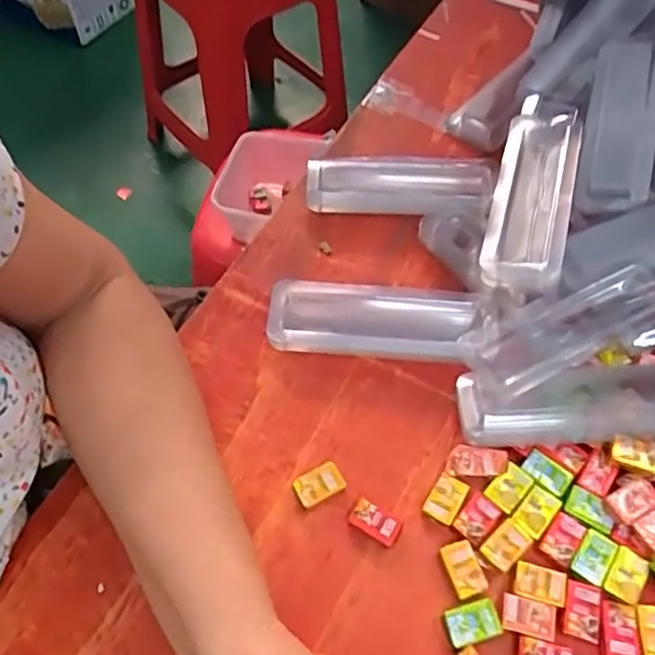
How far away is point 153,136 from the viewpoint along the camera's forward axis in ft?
4.231

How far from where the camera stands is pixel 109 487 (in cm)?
28.5

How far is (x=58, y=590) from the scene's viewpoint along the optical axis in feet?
1.028

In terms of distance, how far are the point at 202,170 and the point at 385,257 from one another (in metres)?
0.910

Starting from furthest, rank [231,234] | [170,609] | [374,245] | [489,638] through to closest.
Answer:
[231,234], [374,245], [489,638], [170,609]

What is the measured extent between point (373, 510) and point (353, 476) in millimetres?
23

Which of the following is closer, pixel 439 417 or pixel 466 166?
pixel 439 417

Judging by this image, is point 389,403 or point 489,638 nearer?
point 489,638

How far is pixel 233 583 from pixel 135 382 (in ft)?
0.347

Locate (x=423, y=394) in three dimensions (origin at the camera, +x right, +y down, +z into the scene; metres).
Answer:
(0.058, 0.041, 0.376)

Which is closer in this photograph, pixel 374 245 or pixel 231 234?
pixel 374 245

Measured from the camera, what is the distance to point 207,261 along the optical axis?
0.809 m

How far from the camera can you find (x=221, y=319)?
0.402 meters

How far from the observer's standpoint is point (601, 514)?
330 mm

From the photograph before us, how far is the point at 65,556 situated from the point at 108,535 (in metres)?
0.022

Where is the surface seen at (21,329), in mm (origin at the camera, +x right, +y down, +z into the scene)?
(-154, 1, 313)

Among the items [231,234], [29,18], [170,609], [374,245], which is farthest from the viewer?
[29,18]

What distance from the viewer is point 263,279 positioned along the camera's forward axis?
0.422 meters

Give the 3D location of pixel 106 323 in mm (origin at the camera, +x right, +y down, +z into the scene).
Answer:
(-111, -2, 311)

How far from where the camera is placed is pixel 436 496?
0.335 meters

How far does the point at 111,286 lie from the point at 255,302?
0.357 feet

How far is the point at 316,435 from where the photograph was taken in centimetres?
35.9

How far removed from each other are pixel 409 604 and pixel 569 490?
0.349ft
